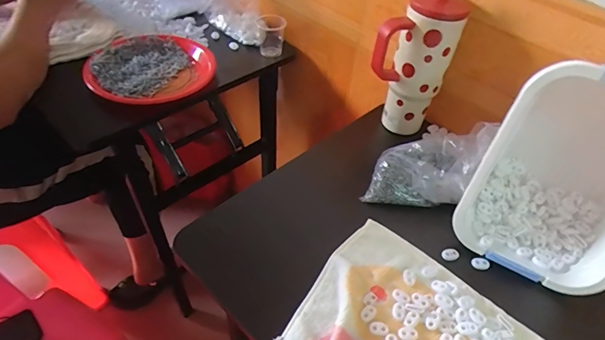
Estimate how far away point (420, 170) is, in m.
0.499
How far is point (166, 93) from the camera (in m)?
0.725
